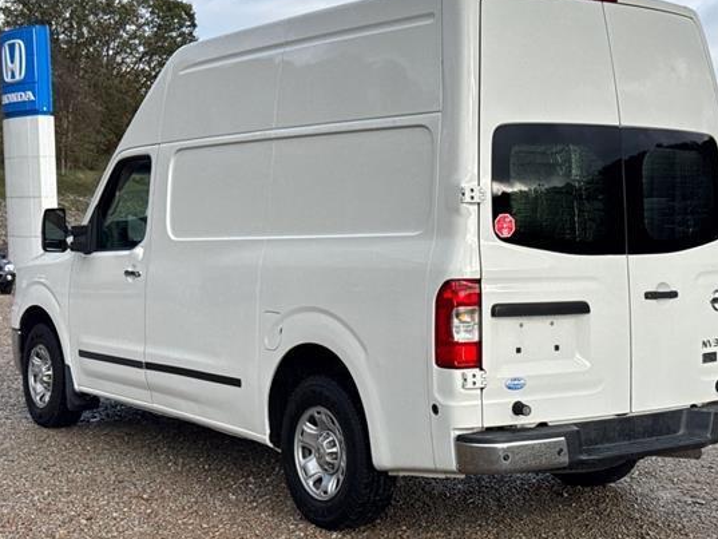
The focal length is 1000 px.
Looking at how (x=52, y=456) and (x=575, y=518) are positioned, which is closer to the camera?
(x=575, y=518)

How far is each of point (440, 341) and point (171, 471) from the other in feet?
9.05

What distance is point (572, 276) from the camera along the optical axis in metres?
4.59

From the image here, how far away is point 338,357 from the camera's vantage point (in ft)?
16.2

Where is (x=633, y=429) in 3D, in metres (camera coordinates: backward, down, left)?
(-4.75, 0.77, -1.31)

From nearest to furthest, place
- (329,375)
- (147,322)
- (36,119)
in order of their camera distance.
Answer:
(329,375) → (147,322) → (36,119)

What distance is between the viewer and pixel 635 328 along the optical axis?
188 inches

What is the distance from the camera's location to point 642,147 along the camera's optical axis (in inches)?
194

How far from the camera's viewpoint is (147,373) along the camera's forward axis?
638 cm

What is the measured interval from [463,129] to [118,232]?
3.24 meters

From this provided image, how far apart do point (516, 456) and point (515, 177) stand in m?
1.24

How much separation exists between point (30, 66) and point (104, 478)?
14592 mm

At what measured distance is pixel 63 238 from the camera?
7181 millimetres

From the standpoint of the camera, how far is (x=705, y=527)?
5198 millimetres

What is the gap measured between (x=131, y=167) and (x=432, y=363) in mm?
3250

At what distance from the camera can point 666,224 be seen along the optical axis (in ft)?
16.4

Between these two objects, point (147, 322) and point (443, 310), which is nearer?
point (443, 310)

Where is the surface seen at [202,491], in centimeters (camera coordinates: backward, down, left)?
(-594, 131, 93)

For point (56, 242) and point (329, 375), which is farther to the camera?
point (56, 242)

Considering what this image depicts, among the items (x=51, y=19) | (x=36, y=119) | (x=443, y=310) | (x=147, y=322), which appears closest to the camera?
(x=443, y=310)

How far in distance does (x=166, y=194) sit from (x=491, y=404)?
9.47 ft

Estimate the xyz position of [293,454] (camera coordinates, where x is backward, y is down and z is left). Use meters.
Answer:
(-5.27, 0.97, 0.34)

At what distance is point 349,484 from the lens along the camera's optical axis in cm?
487
